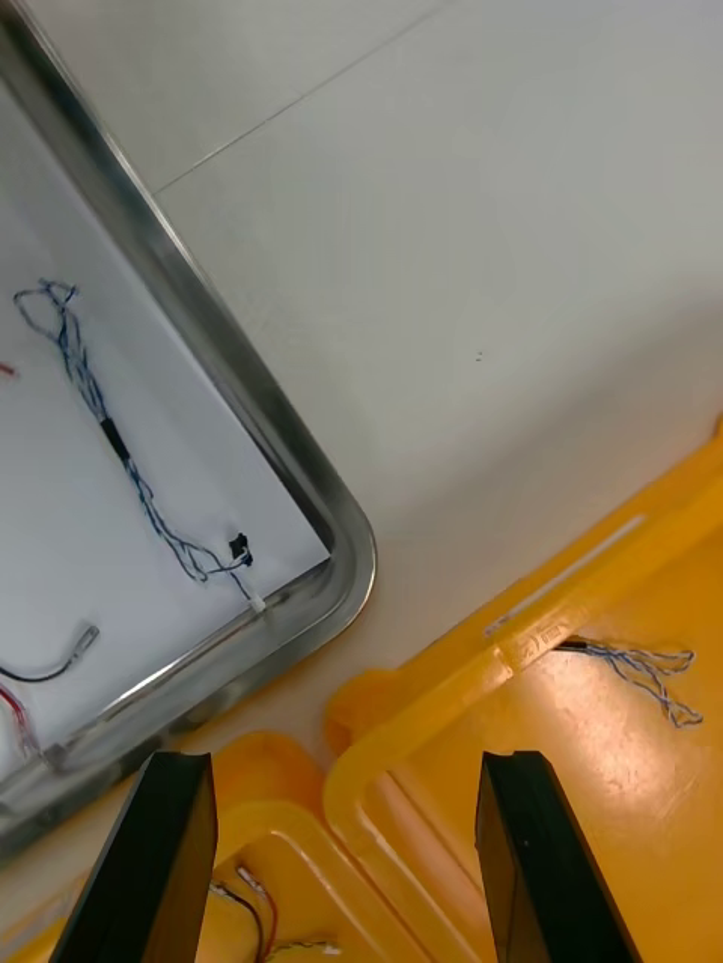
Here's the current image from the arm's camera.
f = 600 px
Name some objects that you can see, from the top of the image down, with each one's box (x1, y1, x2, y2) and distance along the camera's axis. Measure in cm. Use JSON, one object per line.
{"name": "metal tray", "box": [0, 0, 375, 859], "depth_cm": 26.1}
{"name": "blue twisted wire cable", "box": [14, 278, 264, 608], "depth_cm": 27.1}
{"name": "yellow plastic bin", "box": [324, 436, 723, 963], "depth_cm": 31.8}
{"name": "blue twisted wire cable", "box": [559, 636, 703, 728], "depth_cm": 30.9}
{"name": "yellow plastic bin", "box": [14, 733, 429, 963], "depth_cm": 29.0}
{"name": "red and black wire", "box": [211, 867, 279, 963], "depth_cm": 29.4}

